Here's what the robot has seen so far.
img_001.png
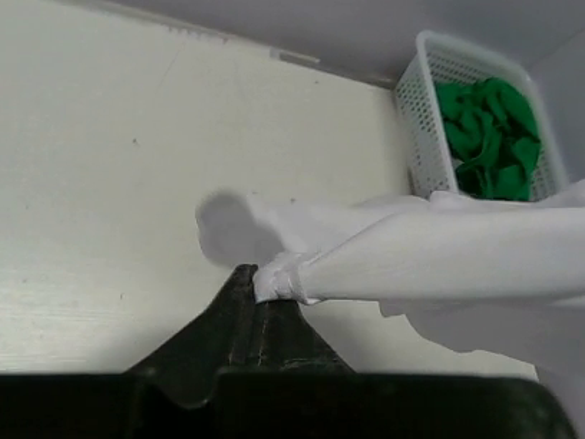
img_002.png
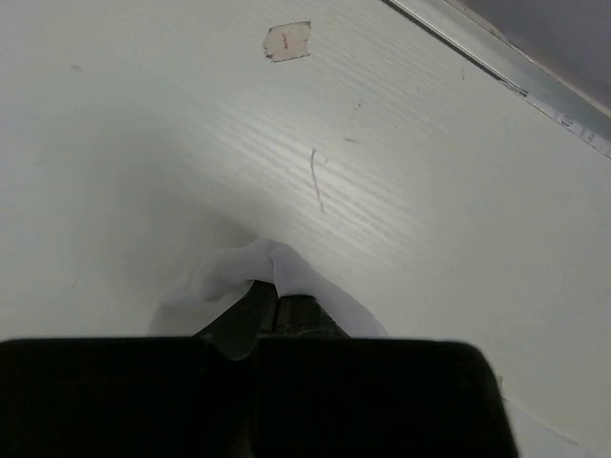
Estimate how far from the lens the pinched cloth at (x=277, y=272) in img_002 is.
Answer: Its depth is about 135 mm.
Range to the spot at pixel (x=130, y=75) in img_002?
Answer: It's 216 mm away.
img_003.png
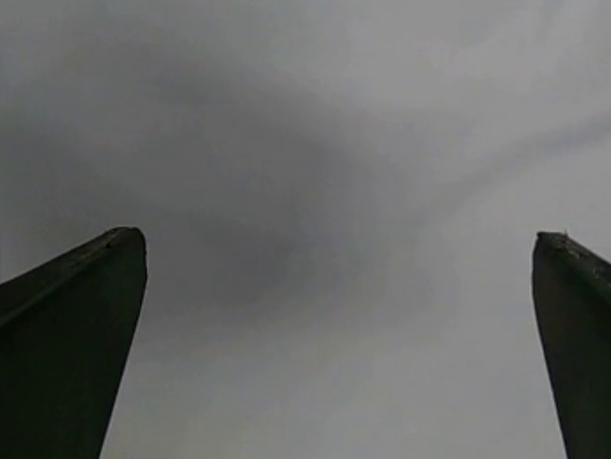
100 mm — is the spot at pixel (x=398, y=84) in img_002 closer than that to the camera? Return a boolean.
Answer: False
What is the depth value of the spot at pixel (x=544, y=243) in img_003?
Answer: The spot at pixel (x=544, y=243) in img_003 sits about 137 mm away.
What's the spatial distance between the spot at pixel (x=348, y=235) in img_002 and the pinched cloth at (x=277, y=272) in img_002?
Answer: Roughly 110 mm.
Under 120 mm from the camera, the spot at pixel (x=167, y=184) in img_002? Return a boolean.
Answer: False
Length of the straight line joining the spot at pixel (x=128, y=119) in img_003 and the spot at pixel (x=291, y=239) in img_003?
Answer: 68 mm
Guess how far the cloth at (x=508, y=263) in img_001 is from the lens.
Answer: Close to 152 mm.
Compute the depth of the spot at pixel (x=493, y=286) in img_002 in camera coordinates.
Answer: Approximately 249 mm.
